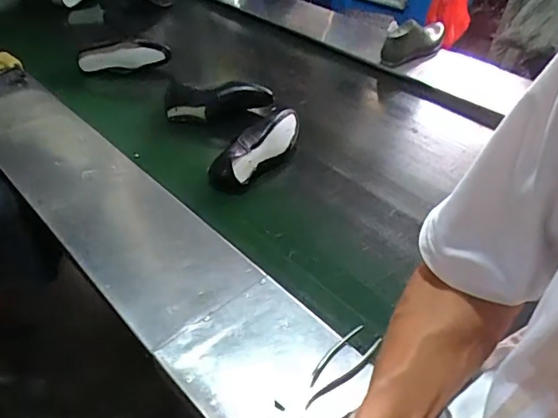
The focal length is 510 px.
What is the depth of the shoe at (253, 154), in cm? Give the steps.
Opposite edges: (212, 185), (297, 115)
Real size across the line of sight ≈ 23.5 cm
Size in the image = √((297 − 212)² + (185 − 115)²) = 110 px
Depth = focal length × real size ÷ size in the image = 510 × 23.5 ÷ 110 = 109.0 cm
